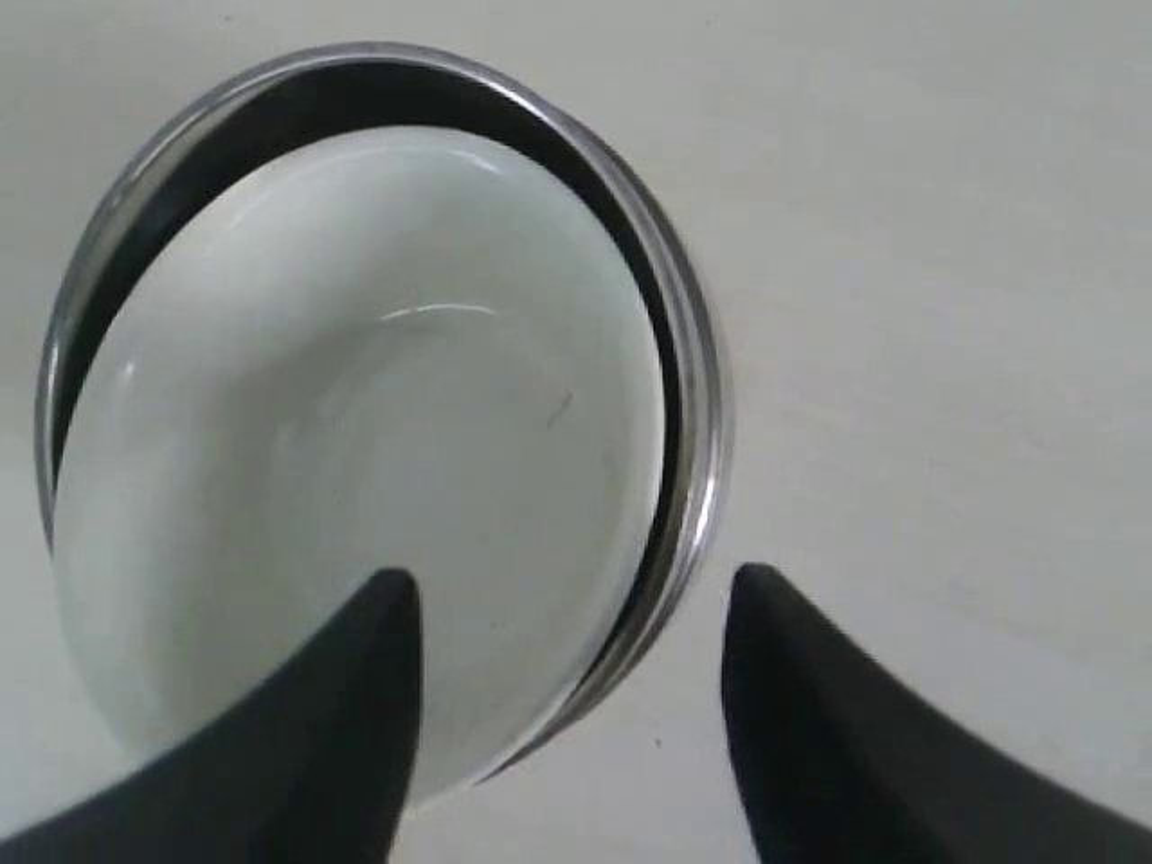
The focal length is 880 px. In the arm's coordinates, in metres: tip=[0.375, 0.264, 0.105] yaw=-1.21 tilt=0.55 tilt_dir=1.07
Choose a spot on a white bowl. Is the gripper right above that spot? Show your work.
White bowl: at (386, 360)
Where the gripper would land: (716, 551)
Offset right in the image ≈ -0.080 m
Offset up in the image ≈ 0.045 m
Image right, in the arm's axes = (cos(yaw), sin(yaw)) = (cos(-1.21), sin(-1.21)) = (0.353, -0.936)
Image up, in the arm's axes = (-sin(yaw), cos(yaw)) = (0.936, 0.353)
Move = offset right · image right + offset up · image up = -0.080 · (0.353, -0.936) + 0.045 · (0.936, 0.353) = (0.014, 0.091) m
Goal = tip + move = (0.375, 0.264) + (0.014, 0.091) = (0.389, 0.355) m
Length of the move = √(0.014² + 0.091²) = 0.092 m
Lined up (within 0.02 m)? 0.092 ≥ 0.02, so no
